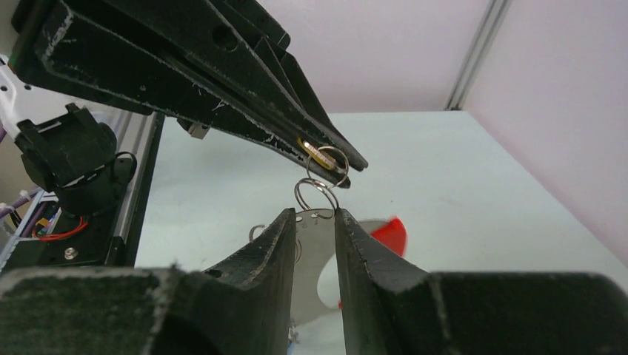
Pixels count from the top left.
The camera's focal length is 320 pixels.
Measured from the camera, the point at (39, 191) is four hundred sixty-three millimetres away.
The straight-line distance between the point at (138, 117) and the point at (39, 191) is two hundred eighteen millimetres.
Out of the point at (44, 245) and the point at (450, 175), the one further from the camera is the point at (450, 175).
The point at (44, 245) and the point at (407, 48) are seven hundred forty-three millimetres apart.
Of the point at (240, 268) and the point at (407, 48), the camera is closer to the point at (240, 268).
Relative to the camera, the point at (367, 146) sits at a depth of six hundred thirty-eight millimetres.
From the lens, the point at (138, 117) is about six hundred twenty-one millimetres away.
